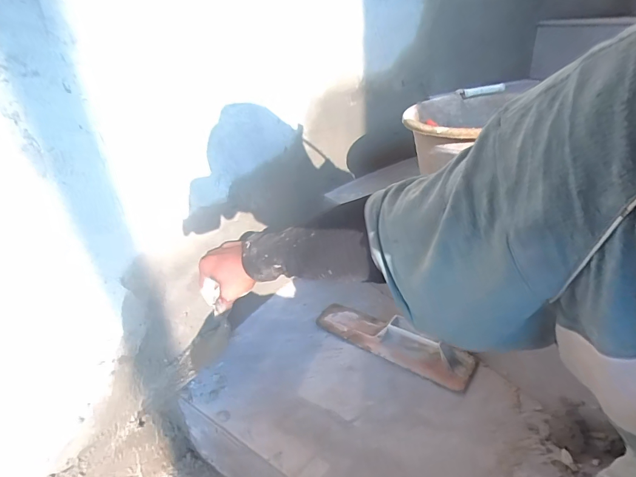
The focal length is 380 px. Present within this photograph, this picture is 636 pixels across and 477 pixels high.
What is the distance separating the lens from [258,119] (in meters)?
0.643

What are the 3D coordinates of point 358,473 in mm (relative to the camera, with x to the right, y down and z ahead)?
(52, 299, 480)

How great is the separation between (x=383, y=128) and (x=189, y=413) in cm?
75.3

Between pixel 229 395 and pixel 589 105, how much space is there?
57.4cm

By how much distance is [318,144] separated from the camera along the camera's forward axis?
0.810 meters

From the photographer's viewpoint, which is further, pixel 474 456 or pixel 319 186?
pixel 319 186

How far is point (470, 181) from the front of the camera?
0.917ft

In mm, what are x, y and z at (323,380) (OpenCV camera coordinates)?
(8, 228, 604)

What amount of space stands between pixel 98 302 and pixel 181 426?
0.301 m

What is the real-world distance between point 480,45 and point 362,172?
63.2 cm

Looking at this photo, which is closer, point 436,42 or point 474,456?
point 474,456

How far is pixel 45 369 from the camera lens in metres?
0.429

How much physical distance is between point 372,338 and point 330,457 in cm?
21.4

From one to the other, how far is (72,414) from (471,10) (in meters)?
1.319

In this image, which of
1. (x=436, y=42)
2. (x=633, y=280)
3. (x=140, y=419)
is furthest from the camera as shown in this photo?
(x=436, y=42)

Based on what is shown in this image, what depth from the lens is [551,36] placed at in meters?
1.328

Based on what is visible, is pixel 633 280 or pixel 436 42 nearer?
pixel 633 280

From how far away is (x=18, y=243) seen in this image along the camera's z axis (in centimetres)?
39.8

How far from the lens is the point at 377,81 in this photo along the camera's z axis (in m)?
0.917

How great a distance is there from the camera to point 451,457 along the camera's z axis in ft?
1.611

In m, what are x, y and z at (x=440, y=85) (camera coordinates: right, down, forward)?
(0.351, -0.438, 1.081)

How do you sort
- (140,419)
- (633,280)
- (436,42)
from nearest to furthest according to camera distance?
(633,280) → (140,419) → (436,42)

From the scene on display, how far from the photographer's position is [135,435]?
56.0cm
